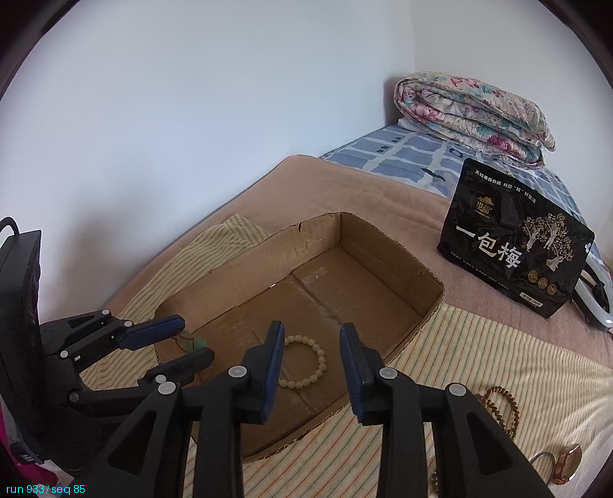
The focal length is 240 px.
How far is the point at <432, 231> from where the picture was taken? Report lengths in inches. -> 14.1 in
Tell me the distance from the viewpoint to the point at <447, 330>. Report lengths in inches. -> 9.2 in
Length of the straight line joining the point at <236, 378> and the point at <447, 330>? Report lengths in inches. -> 9.8 in
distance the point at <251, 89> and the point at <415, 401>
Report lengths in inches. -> 20.6 in
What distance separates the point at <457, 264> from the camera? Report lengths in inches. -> 11.9 in
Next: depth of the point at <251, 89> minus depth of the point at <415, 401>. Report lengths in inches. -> 12.0 in
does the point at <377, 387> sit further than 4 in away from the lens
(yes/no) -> no
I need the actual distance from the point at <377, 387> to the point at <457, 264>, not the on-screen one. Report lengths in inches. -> 12.1 in
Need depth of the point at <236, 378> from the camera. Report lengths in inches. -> 2.9 in
